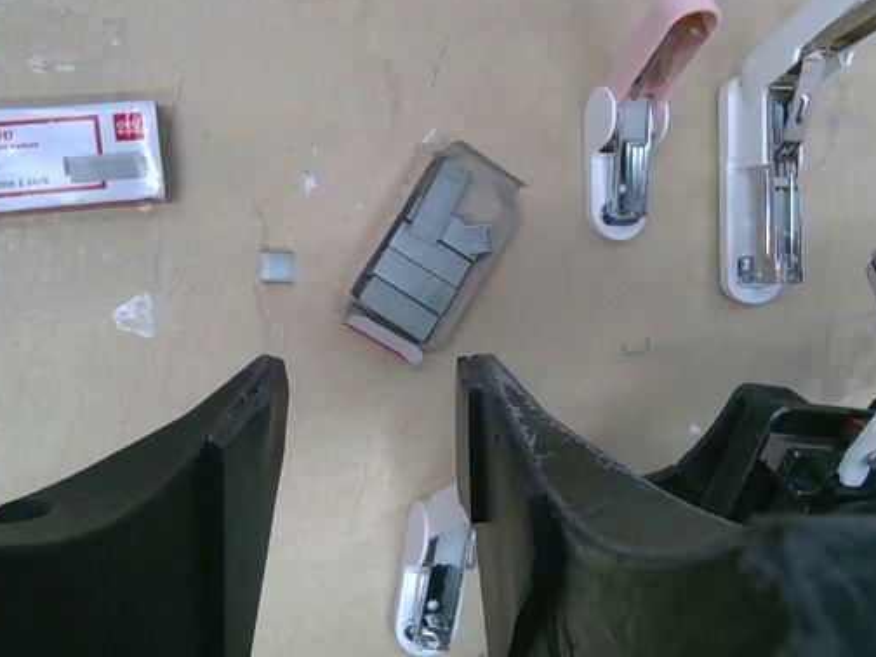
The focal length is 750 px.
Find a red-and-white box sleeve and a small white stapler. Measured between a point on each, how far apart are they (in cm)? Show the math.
Red-and-white box sleeve: at (59, 159), depth ≈ 26.6 cm
Small white stapler: at (438, 595), depth ≈ 30.4 cm
Gap in the image plane ≈ 22.1 cm
Depth gap = 30.4 - 26.6 = 3.8 cm
Straight-line distance = √(gap in the image plane² + depth gap²) = √(22.1² + 3.8²) = 22.4 cm
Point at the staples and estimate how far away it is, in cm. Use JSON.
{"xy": [431, 256], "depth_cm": 30.9}
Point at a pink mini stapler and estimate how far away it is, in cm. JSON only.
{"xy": [645, 103], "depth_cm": 31.2}
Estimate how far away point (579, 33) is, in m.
0.333
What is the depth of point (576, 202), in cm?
33.3
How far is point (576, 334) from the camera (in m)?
0.334
